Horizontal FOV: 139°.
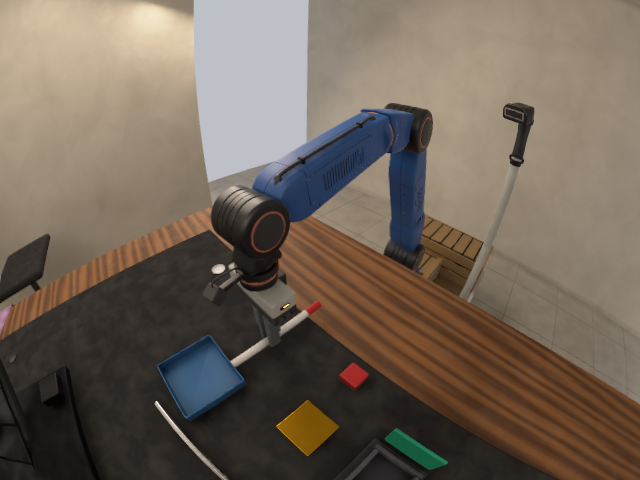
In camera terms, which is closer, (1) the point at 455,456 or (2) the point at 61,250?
(1) the point at 455,456

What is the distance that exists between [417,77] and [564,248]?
195.0 centimetres

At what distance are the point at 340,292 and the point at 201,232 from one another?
0.559 meters

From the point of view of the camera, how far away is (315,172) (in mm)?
367

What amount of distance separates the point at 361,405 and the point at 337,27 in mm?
3108

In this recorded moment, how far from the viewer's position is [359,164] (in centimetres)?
44.6

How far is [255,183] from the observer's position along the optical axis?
1.195 feet

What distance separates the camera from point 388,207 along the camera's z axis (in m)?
2.672

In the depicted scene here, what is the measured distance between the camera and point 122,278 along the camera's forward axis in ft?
2.136

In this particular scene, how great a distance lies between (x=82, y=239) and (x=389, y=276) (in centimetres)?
213.6

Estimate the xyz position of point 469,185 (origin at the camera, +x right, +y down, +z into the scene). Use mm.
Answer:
(1311, -478, 2019)

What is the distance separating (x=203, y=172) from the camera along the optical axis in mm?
2043

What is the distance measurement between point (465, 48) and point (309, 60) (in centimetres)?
182.1

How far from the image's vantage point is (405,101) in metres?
2.107

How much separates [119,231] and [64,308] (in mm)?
1434

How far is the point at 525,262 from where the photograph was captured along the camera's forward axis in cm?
184.6

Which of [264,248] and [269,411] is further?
[269,411]

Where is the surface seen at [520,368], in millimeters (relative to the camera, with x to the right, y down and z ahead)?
(485, 311, 452)

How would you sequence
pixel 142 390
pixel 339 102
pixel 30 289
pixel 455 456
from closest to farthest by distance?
pixel 455 456
pixel 142 390
pixel 30 289
pixel 339 102

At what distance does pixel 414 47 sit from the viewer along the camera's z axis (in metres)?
1.777

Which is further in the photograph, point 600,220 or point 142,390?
point 600,220

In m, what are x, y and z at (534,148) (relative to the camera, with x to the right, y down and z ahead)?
(1.649, -0.703, 1.463)

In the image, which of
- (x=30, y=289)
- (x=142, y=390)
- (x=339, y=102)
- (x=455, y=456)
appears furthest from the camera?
(x=339, y=102)
